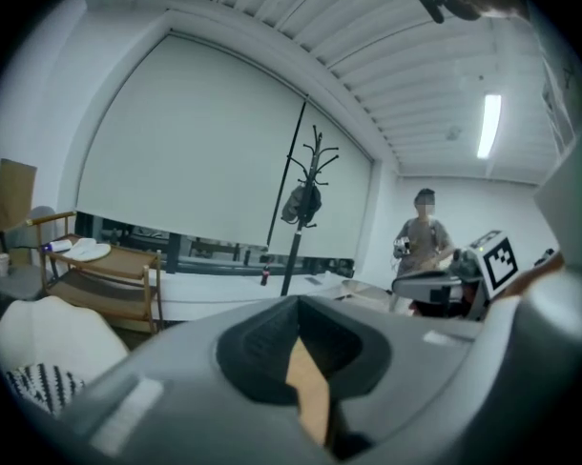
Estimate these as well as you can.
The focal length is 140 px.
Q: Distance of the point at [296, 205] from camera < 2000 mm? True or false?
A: True.
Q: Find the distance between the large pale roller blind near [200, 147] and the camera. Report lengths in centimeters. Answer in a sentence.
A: Relative to the camera, the large pale roller blind near [200, 147] sits at a depth of 93.9 cm.
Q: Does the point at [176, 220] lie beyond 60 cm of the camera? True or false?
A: True.
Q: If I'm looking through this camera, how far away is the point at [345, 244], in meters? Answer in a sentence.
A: The camera sees the point at [345, 244] at a depth of 2.207 m.
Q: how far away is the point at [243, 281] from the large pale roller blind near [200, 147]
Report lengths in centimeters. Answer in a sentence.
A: Going straight from the large pale roller blind near [200, 147] to the point at [243, 281] covers 126.6 cm.
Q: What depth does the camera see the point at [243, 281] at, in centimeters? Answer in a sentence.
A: In camera coordinates, the point at [243, 281] has a depth of 135.6 cm.
